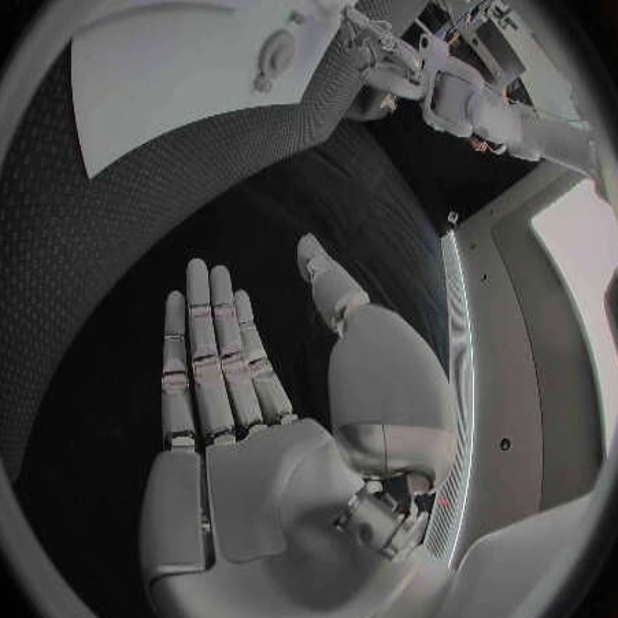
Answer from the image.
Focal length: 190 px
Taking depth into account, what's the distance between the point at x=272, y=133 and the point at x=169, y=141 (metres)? ~0.26 meters
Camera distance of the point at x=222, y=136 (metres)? ~0.22 meters
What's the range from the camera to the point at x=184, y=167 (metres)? ~0.19 meters
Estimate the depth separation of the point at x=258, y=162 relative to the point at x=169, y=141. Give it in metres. ~0.24 meters
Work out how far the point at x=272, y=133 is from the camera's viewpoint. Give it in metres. ~0.33 meters
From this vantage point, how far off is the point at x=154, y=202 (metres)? ~0.18 meters
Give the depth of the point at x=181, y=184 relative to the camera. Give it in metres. ~0.21 meters
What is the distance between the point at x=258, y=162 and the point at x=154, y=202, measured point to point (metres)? ~0.27 meters
